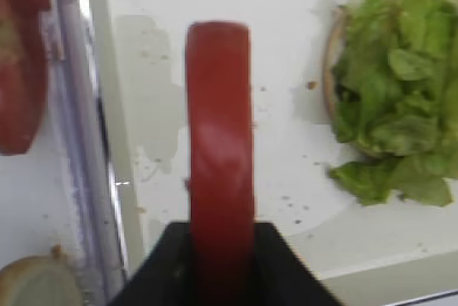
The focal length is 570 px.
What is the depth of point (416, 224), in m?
0.30
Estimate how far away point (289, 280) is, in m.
0.09
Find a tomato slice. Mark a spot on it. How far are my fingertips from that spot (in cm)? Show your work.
Where the fingertips would meet: at (223, 263), depth ≈ 12.1 cm
Tomato slice: at (218, 49), depth ≈ 10.9 cm
Forward = object depth - fingertip depth = 10.9 - 12.1 = -1.2 cm
Right of the fingertips ≈ -0.1 cm
Down from the fingertips ≈ -4.3 cm
Distance = sqrt(forward^2 + right^2 + down^2) = sqrt((-1.2)^2 + (-0.1)^2 + (-4.3)^2) = 4.5 cm
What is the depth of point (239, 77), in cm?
10.7
